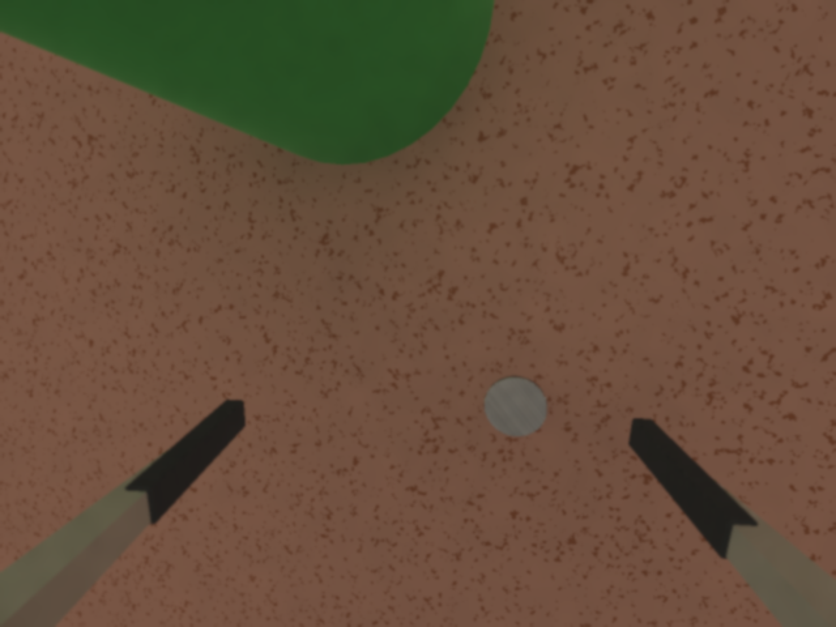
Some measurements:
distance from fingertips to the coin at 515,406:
0.030 metres
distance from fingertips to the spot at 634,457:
0.064 metres
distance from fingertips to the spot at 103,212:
0.152 metres
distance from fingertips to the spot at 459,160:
0.079 metres
